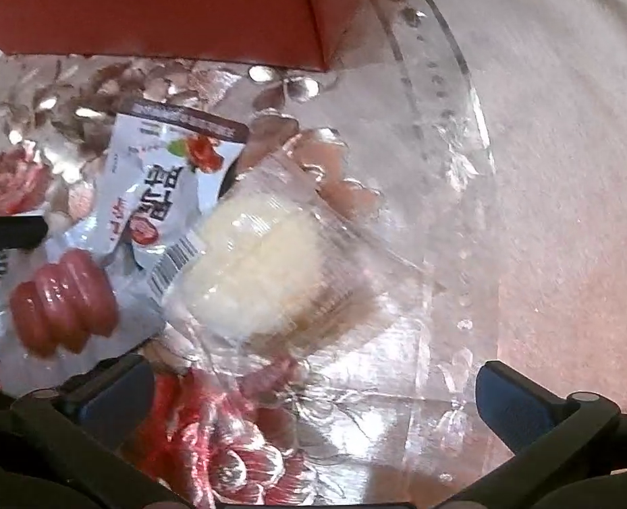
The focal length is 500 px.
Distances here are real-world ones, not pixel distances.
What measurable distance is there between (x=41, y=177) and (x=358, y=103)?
0.616ft

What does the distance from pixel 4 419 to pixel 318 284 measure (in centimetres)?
11.4

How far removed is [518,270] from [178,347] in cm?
14.9

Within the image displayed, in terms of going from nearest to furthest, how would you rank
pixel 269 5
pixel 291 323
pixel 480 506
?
pixel 480 506
pixel 291 323
pixel 269 5

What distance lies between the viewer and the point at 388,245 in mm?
211

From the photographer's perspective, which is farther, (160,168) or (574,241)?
(160,168)

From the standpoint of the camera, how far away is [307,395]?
19.7 centimetres

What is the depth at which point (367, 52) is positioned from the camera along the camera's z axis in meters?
0.25

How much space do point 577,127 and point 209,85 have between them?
19.3 centimetres

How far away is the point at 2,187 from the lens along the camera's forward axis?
27.2cm

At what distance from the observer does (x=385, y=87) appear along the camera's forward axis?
0.24 meters

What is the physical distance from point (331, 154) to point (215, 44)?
0.09 metres

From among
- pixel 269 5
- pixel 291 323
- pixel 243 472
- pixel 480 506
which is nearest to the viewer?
pixel 480 506

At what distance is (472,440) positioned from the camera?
0.18 meters

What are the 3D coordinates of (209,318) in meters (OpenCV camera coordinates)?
(-0.037, 0.023, 0.174)

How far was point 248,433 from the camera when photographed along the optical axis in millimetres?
197

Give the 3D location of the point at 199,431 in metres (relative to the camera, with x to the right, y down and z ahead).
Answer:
(-0.048, 0.075, 0.201)

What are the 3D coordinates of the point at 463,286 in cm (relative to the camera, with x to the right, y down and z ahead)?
(6.1, 1.3, 19.9)

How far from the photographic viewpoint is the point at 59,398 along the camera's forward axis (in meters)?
0.09

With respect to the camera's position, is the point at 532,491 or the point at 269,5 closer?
the point at 532,491

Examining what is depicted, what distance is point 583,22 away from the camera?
0.23 meters

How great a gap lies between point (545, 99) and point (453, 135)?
0.05 metres

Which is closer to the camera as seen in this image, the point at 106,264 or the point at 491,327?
the point at 491,327
